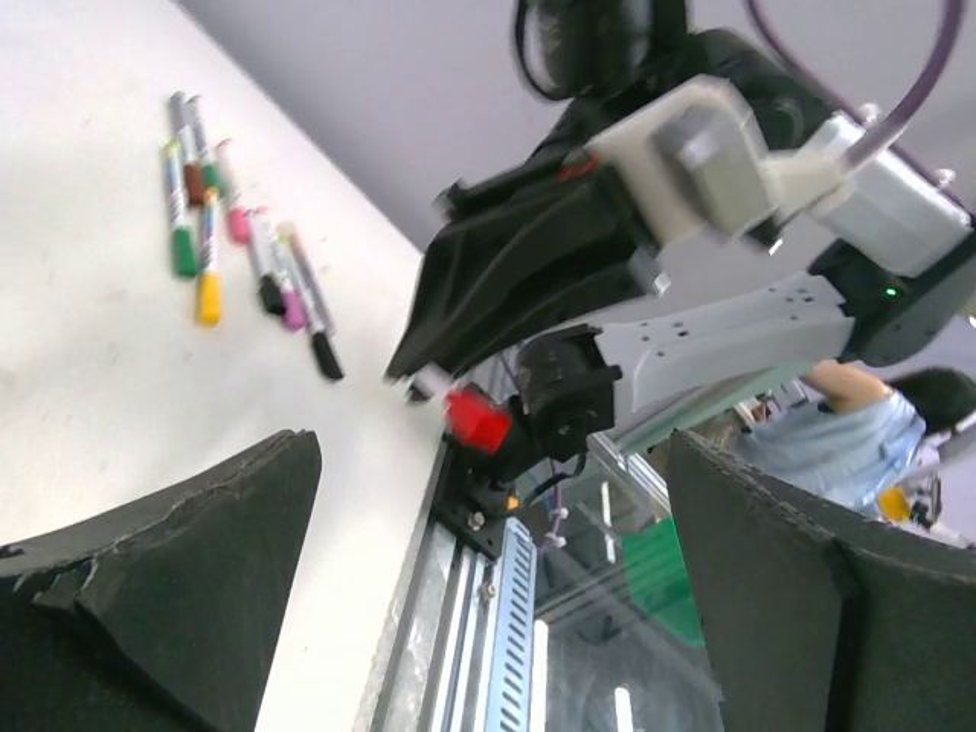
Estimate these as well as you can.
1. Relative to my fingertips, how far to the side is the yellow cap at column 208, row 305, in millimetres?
I'd say 183 mm left.
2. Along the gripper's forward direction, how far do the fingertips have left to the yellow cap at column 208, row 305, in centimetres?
19.3 cm or so.
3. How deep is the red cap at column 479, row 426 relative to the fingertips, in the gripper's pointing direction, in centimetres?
Roughly 4.0 cm.
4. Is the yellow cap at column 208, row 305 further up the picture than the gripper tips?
Yes.
